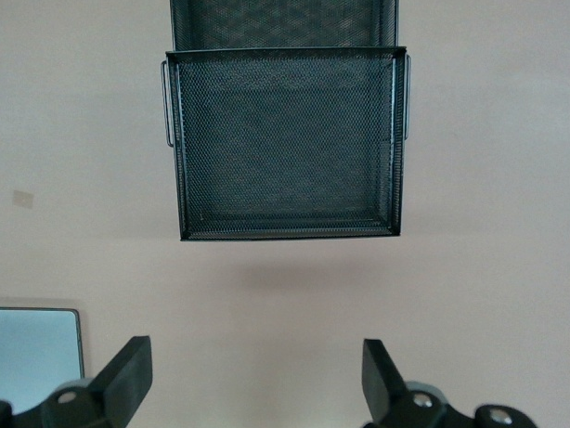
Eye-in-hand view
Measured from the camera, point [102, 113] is 52.3cm away.
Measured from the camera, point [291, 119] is 52.0cm away.
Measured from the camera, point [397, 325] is 58.2cm away.
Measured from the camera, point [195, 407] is 60.5cm away.
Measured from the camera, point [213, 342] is 58.5cm away.
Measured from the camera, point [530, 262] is 56.6cm away.
